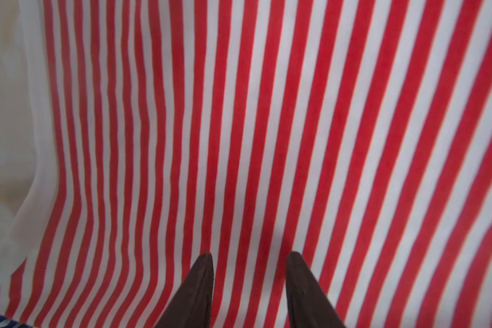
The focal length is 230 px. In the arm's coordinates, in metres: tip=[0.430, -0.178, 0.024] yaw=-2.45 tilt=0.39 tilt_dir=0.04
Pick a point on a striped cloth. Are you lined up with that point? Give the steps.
Striped cloth: at (318, 101)
Going straight down, the gripper lands at: (253, 247)
Error right in the image ≈ 0.025 m
Error up in the image ≈ 0.065 m
Image right, in the arm's axes = (cos(yaw), sin(yaw)) = (cos(-2.45), sin(-2.45)) = (-0.770, -0.638)
Image up, in the arm's axes = (-sin(yaw), cos(yaw)) = (0.638, -0.770)
Move = error right × image right + error up × image up = 0.025 × (-0.770, -0.638) + 0.065 × (0.638, -0.770) = (0.022, -0.066) m
Goal = tip + move = (0.430, -0.178) + (0.022, -0.066) = (0.452, -0.244) m
Length of the move = √(0.022² + (-0.066)²) = 0.070 m
Lined up (within 0.02 m)? 0.070 ≥ 0.02, so no
